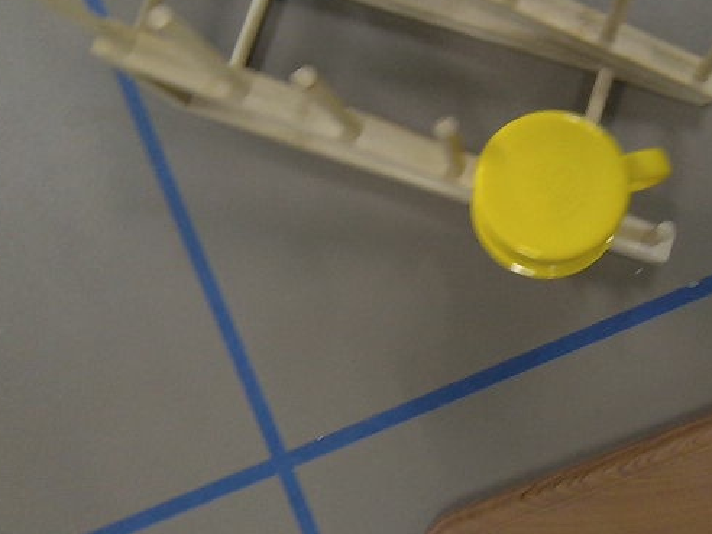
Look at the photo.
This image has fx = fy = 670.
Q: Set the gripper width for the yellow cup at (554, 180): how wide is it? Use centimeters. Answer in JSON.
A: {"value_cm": 6.6}
